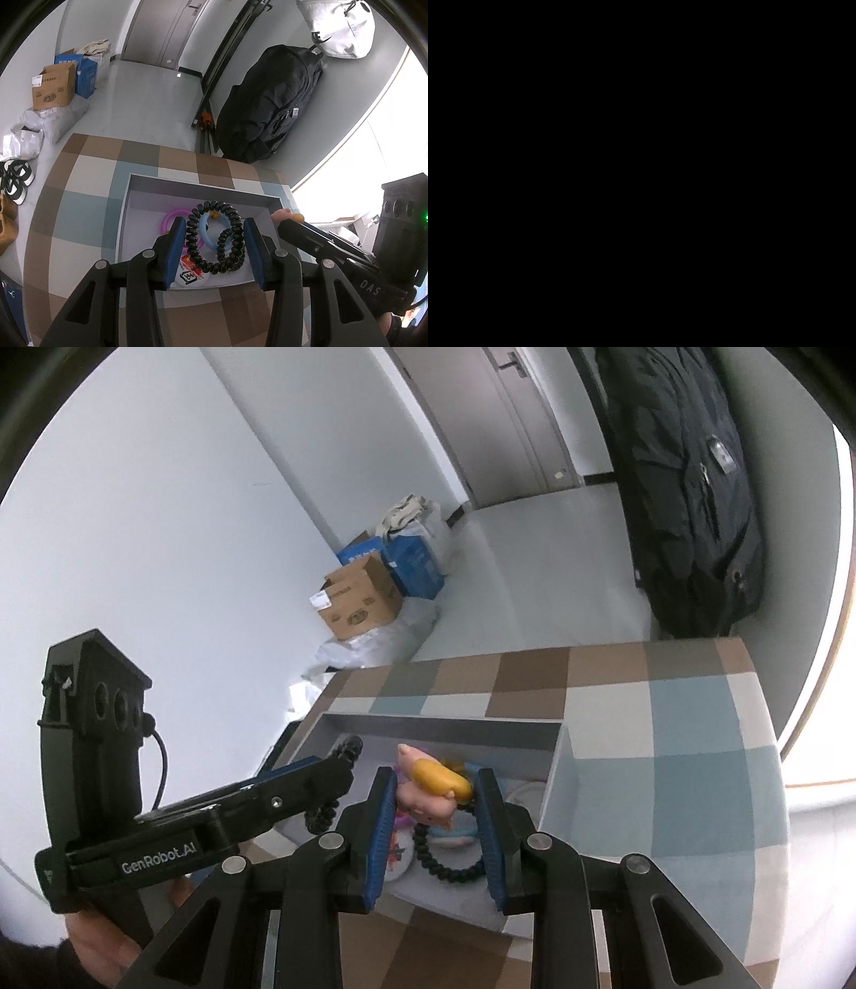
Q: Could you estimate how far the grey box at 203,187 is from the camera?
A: around 164 millimeters
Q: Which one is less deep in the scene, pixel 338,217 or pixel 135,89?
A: pixel 338,217
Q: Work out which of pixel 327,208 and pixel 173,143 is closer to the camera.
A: pixel 327,208
